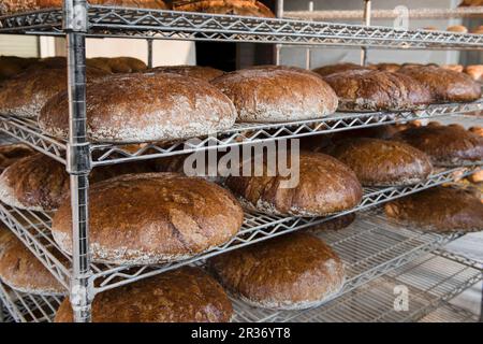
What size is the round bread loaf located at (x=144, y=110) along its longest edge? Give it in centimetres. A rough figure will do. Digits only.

31

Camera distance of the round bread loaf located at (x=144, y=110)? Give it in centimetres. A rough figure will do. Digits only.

111

